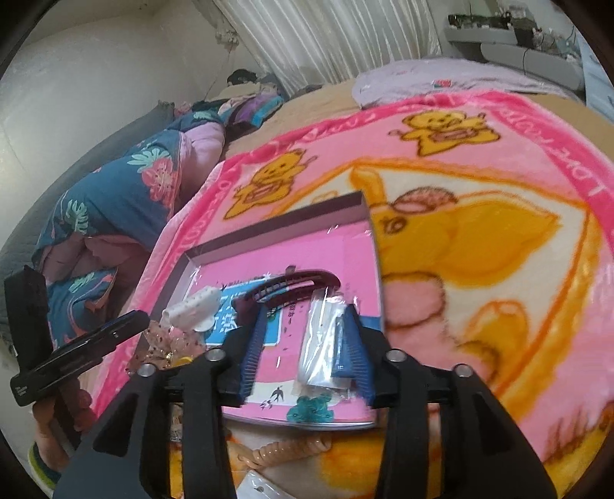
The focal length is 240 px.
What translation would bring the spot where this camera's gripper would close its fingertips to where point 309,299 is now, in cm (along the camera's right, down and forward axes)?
(0.4, 0.8, 9.2)

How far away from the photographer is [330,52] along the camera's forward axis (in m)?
1.762

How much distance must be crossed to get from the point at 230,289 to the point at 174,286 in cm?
11.5

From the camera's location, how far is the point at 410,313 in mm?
174

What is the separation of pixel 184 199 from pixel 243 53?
238.4 cm

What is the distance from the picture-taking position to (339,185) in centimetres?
34.6

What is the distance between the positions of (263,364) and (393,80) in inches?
42.29

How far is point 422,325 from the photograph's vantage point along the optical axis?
162mm

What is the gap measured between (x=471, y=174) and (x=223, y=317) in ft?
1.177

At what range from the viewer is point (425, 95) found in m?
0.453

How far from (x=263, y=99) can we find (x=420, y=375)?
1.514 meters

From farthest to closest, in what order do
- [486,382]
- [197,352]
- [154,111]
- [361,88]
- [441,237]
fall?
[154,111] > [361,88] > [197,352] > [441,237] > [486,382]

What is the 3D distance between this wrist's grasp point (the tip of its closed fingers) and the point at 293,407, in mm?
89

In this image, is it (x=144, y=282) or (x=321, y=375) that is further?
(x=144, y=282)

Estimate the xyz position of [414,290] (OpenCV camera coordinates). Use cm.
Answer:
(9.4, 3.3, 18.5)

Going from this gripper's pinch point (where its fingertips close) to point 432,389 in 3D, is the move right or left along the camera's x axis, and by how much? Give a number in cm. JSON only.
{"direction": "right", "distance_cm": 4.0}

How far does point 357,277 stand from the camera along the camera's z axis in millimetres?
218

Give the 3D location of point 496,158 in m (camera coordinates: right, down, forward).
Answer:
(0.269, -0.131, 0.228)

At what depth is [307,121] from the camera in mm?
754

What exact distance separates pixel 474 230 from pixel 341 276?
144mm

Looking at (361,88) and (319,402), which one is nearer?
(319,402)

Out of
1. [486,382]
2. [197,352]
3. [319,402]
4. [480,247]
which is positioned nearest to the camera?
[486,382]

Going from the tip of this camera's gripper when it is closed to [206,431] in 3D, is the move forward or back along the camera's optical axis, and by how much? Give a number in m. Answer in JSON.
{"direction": "back", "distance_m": 0.088}

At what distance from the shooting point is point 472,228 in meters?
0.190

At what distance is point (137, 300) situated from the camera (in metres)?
0.412

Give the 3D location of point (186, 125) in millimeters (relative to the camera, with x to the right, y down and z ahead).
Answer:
(-534, -571, 855)

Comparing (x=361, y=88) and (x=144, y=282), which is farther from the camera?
(x=361, y=88)
